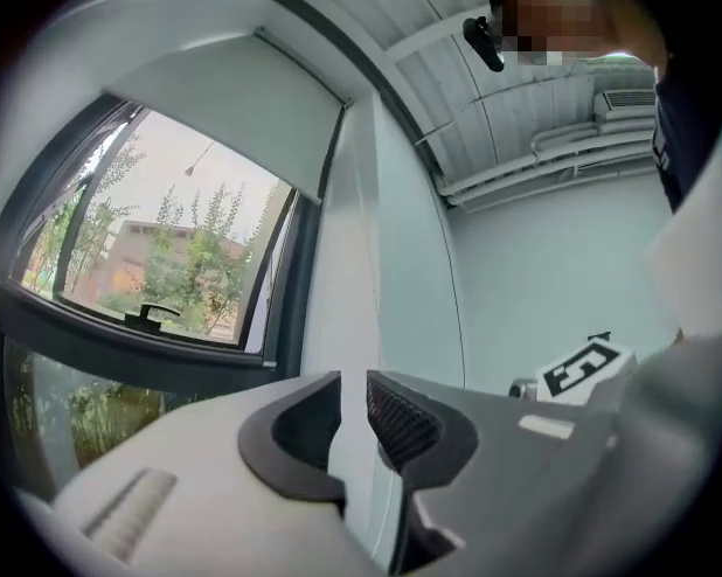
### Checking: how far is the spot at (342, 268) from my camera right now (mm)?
About 393 millimeters from the camera.

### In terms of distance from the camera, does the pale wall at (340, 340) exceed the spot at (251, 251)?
Nope.

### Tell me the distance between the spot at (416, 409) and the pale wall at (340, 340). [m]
approx 0.29 meters

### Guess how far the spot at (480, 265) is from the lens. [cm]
Looks like 146 centimeters.

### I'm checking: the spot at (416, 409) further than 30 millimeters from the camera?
Yep.

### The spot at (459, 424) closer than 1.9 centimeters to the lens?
Nope.

